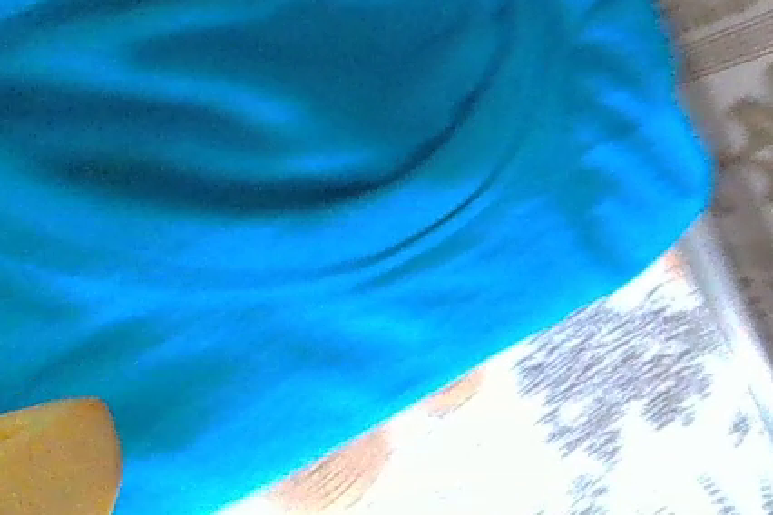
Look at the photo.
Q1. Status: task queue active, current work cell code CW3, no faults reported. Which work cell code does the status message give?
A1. The work cell code is CW3.

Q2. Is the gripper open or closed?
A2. Can't tell from this view.

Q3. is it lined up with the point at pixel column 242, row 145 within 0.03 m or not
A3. No.

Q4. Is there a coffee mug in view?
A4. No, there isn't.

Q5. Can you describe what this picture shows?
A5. A wrinkled piece of bright blue fabric lies on a white surface with grey and orange patterns, with a rounded yellowish-orange tip poking in at the lower left.

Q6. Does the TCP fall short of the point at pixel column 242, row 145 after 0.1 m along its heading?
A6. No.

